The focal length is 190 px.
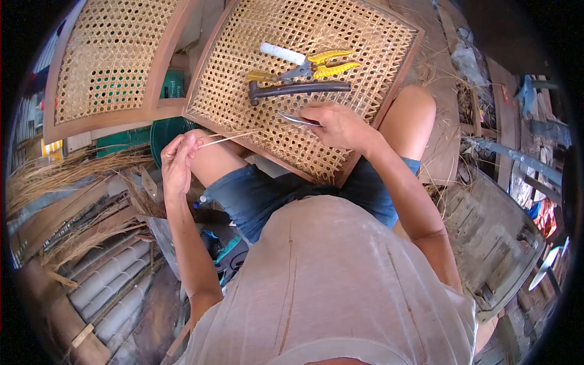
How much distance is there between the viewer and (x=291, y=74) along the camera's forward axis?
1.132 feet

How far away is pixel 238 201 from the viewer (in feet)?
1.498

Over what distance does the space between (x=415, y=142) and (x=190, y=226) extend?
479 mm

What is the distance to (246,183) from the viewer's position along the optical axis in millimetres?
460

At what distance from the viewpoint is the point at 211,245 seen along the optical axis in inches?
30.31

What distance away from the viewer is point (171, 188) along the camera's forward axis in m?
0.278

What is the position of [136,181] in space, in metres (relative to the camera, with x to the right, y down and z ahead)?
(-1.677, -0.135, 1.495)

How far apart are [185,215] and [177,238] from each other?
49 millimetres

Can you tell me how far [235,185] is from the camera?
1.459 ft

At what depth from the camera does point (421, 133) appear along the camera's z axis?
0.969 feet

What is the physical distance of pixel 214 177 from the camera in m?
0.462

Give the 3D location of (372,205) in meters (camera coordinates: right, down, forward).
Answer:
(0.186, 0.027, 0.406)

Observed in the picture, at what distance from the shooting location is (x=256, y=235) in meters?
0.484

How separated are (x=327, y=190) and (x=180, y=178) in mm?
300

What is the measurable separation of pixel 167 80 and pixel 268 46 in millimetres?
863

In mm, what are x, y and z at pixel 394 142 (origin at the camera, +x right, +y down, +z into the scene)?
(210, -106, 334)
